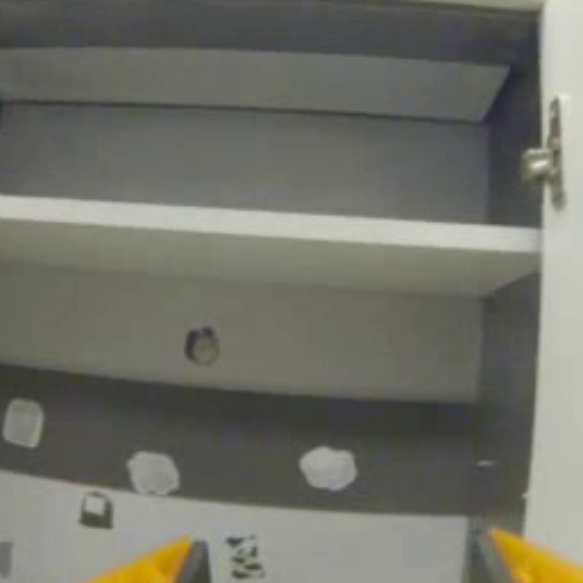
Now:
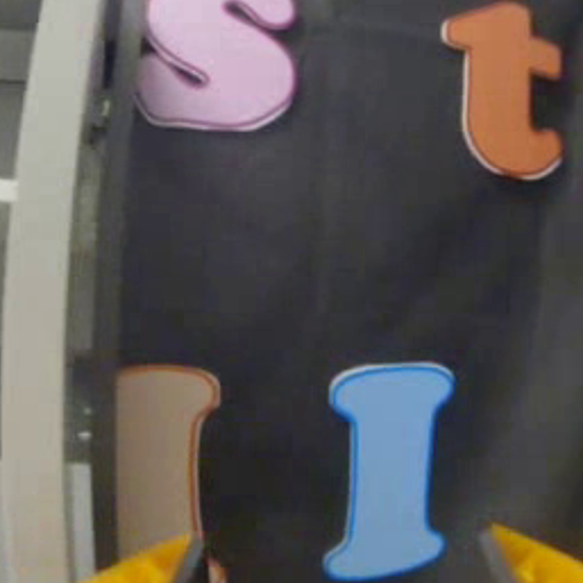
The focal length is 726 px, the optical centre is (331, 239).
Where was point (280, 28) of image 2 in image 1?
out of view
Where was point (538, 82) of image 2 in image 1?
out of view
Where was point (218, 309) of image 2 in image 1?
out of view
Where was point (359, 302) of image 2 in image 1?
out of view
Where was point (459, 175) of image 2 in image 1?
out of view
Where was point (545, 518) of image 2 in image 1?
out of view
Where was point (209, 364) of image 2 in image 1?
out of view
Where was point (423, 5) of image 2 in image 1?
out of view
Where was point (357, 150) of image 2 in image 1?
out of view
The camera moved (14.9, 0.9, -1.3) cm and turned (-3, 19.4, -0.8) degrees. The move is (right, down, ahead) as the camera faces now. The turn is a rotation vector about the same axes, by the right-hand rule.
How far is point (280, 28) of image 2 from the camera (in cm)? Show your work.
Match in image 1: out of view, so can't triangulate
Estimated depth ≈ 87.4 cm
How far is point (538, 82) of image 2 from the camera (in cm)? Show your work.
Match in image 1: out of view, so can't triangulate
Estimated depth ≈ 97.4 cm
